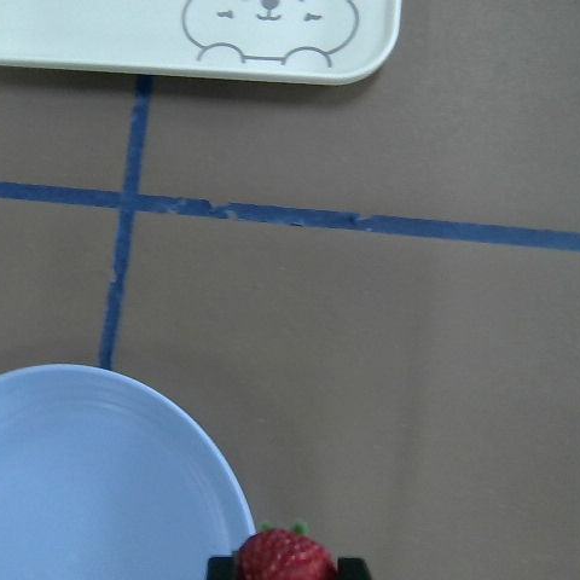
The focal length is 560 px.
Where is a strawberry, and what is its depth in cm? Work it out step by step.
Position in the image: (277, 555)
Edge pixels: (237, 554), (329, 554)
Apparent size = 329 - 237 = 92 px
Actual size: about 2.4 cm
Depth = focal length * actual size / apparent size = 560 * 2.4 / 92 = 14.6 cm
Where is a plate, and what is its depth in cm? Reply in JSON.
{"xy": [59, 471], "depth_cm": 30.7}
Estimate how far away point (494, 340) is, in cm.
29.0
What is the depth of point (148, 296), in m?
0.317
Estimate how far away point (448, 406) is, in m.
0.289
